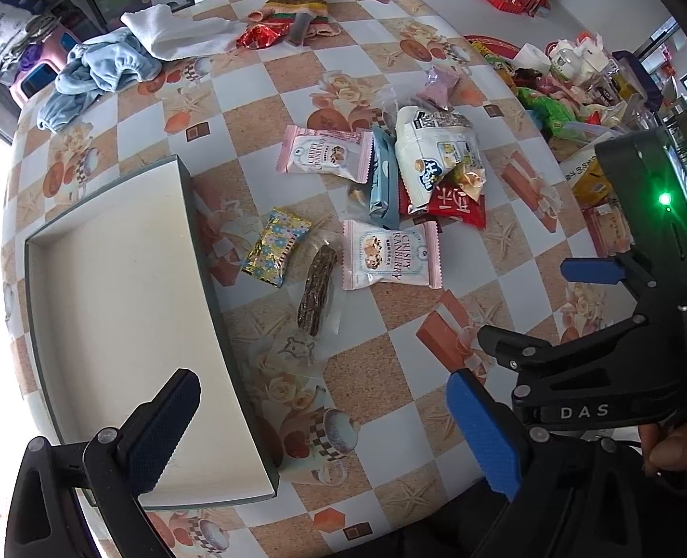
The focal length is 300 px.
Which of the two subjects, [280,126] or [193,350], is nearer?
[193,350]

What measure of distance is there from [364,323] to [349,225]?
0.268ft

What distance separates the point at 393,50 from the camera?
0.981 ft

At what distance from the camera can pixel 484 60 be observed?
1.019 feet

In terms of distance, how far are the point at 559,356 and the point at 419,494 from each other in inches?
8.12

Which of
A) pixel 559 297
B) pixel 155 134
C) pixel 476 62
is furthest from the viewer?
pixel 476 62

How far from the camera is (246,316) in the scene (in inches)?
8.94

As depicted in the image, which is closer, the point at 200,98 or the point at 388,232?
the point at 388,232

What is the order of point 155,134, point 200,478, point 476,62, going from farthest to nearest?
point 476,62 > point 155,134 > point 200,478

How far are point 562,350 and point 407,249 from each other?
0.148m

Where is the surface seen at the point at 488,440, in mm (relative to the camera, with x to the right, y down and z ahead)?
(45, 49, 73)

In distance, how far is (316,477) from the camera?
0.695 feet

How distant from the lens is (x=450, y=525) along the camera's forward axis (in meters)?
0.198

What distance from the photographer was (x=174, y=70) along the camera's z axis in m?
0.256

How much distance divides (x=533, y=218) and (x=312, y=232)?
0.246 metres

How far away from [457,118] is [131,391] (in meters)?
0.376

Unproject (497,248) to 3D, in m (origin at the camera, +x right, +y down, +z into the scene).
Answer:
(0.155, -0.032, 0.268)

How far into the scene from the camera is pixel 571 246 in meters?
0.278

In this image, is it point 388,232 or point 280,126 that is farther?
point 280,126

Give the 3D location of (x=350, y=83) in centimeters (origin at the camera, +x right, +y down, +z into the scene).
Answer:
(1.2, -21.8, 27.8)

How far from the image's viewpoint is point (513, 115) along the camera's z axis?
0.978 ft

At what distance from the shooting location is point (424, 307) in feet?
0.815

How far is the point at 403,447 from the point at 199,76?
0.448 metres
